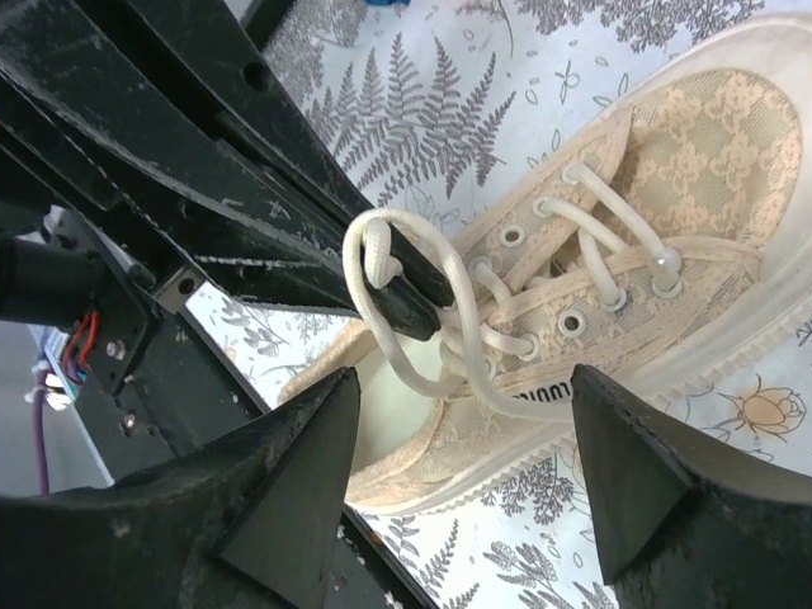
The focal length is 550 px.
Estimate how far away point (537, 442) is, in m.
0.197
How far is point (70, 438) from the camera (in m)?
0.432
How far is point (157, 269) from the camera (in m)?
0.182
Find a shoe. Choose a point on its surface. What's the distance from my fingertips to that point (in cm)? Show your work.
Where the fingertips would meet: at (464, 378), depth ≈ 14.9 cm
Shoe: at (650, 263), depth ≈ 16.4 cm
Ahead = object depth − fingertip depth = 16.4 − 14.9 = 1.5 cm
Right of the fingertips ≈ 5.6 cm
Down from the fingertips ≈ -3.2 cm
Total distance = √(ahead² + right² + down²) = √(1.5² + 5.6² + (-3.2)²) = 6.6 cm
